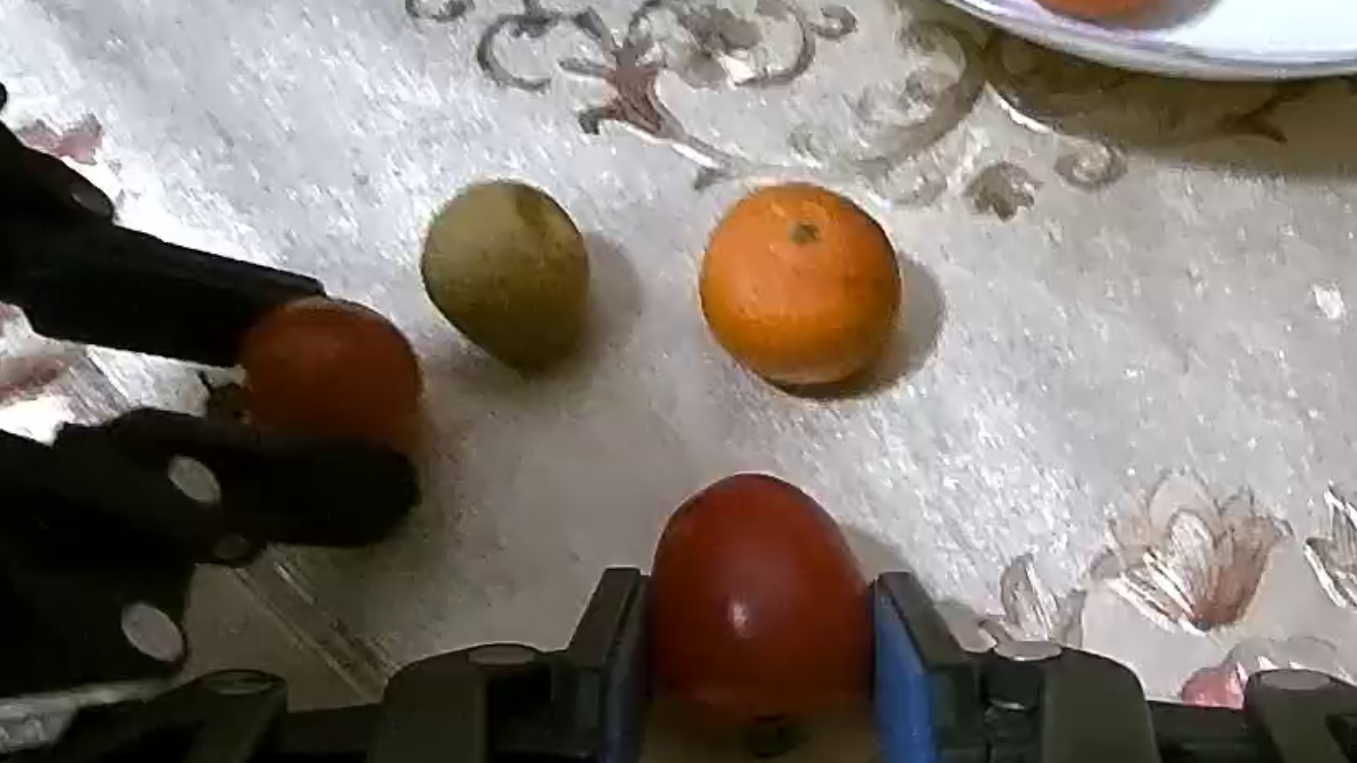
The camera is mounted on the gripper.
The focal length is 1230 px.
Planning a pinch grasp: is the orange fruit at (802, 271) narrower than the 5.9 cm finger gap? True or false?
True.
Which of these is closer to the viewer: the orange fruit at (802, 271) or the red tomato at (756, 584)?
The red tomato.
What's the distance between the red tomato at (756, 584) and the orange fruit at (802, 271)?
Approx. 6.0 cm.
